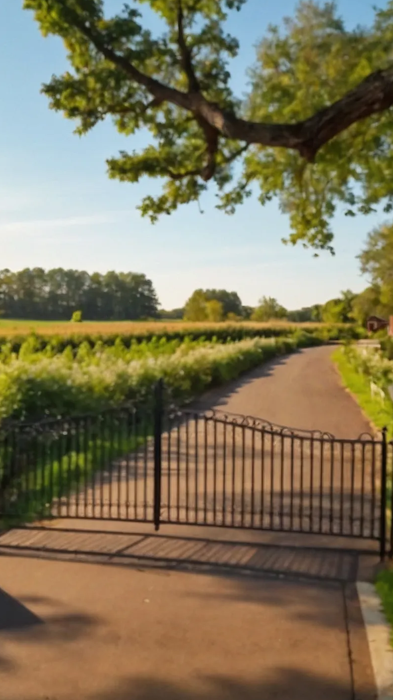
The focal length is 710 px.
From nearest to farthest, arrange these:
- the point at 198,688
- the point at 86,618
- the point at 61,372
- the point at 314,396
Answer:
the point at 198,688
the point at 86,618
the point at 61,372
the point at 314,396

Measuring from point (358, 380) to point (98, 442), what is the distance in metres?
13.6

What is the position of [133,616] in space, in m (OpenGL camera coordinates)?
(-0.46, -1.97, -5.23)

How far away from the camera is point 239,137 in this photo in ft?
30.1

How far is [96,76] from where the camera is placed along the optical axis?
1134cm

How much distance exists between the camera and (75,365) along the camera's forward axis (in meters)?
14.0

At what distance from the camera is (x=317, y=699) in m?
4.03

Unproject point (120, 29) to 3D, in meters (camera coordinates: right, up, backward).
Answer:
(-1.12, 4.71, -10.51)

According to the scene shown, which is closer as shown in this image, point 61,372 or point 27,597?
point 27,597

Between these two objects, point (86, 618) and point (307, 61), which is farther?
point (307, 61)

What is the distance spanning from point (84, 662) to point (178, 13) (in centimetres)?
940

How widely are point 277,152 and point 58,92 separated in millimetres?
4254

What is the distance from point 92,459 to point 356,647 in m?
6.57

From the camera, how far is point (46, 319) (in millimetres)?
61063

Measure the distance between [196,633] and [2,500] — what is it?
444 cm

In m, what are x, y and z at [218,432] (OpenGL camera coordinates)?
(0.47, -1.78, -15.33)

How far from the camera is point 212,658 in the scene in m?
4.56

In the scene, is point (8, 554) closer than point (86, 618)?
No

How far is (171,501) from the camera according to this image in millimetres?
8810

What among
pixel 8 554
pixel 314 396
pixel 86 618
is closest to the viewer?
pixel 86 618

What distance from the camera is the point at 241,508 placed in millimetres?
7840

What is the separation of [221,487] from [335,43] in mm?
8119

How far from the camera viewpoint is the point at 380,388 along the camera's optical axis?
55.0ft
